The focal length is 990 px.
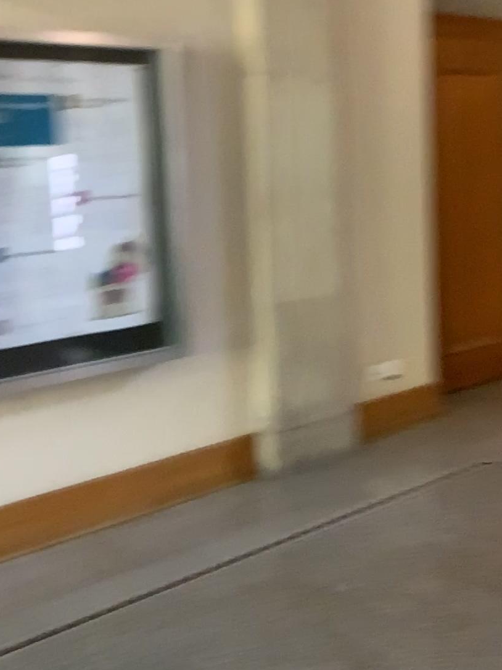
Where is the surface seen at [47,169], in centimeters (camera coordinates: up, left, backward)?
(72, 88, -431)

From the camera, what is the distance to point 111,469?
477 cm

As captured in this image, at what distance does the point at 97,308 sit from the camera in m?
4.56

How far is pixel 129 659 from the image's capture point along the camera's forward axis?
344 cm

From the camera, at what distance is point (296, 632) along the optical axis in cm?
354

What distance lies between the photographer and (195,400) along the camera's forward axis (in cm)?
507

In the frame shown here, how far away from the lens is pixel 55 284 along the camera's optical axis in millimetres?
4402

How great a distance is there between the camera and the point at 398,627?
352 centimetres

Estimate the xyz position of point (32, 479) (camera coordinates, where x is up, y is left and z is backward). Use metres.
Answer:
(-0.62, 0.95, -4.50)

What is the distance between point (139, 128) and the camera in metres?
4.64

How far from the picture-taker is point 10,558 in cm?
438

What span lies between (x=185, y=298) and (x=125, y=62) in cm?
118

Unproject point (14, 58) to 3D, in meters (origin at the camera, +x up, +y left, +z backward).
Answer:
(1.17, 1.00, -4.17)
